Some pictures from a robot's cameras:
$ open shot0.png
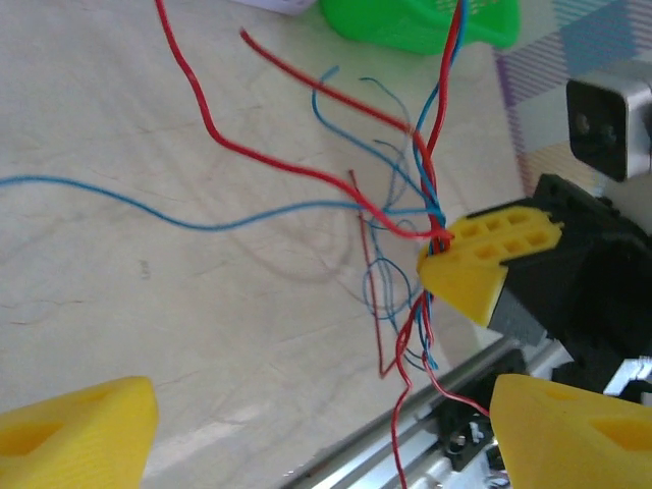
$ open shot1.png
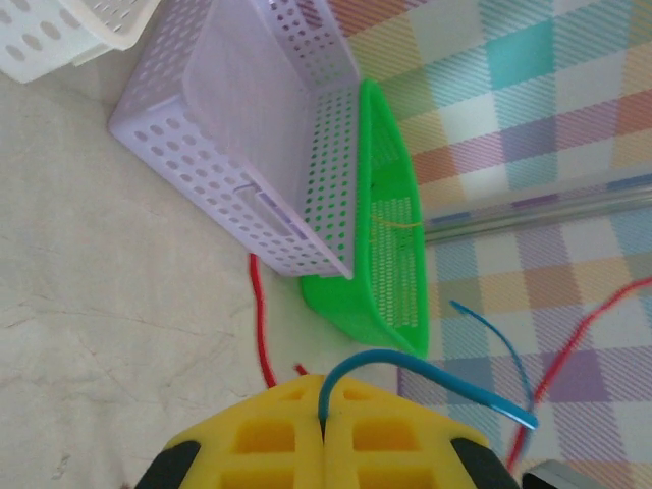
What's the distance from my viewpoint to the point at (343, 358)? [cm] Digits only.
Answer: 55.0
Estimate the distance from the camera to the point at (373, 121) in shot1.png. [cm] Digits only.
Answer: 63.1
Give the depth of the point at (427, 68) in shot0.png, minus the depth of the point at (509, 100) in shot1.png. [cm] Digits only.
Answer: -14.2
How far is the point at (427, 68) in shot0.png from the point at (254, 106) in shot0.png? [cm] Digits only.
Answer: 28.2
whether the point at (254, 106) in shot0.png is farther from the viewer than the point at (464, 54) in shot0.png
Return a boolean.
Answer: False
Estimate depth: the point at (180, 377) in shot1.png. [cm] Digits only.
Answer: 29.1
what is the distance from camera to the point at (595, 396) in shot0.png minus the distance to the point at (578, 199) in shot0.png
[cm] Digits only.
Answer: -12.2
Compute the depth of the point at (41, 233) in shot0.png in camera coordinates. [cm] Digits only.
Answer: 21.4
